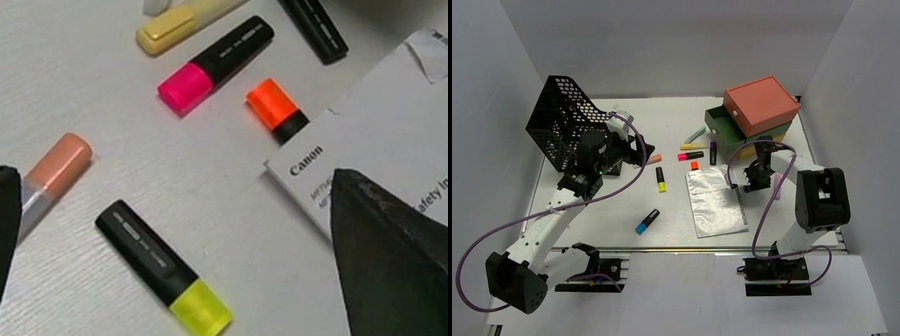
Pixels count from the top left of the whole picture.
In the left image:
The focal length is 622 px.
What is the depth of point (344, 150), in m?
0.434
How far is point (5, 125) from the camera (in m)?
0.427
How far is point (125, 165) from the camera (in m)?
0.428
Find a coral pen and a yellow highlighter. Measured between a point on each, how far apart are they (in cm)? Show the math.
Coral pen: pixel (52, 172), depth ≈ 40.0 cm
Yellow highlighter: pixel (163, 273), depth ≈ 38.4 cm
Gap across the image ≈ 9.4 cm
Depth gap = 40.0 - 38.4 = 1.6 cm
Distance = √(gap across the image² + depth gap²) = √(9.4² + 1.6²) = 9.5 cm
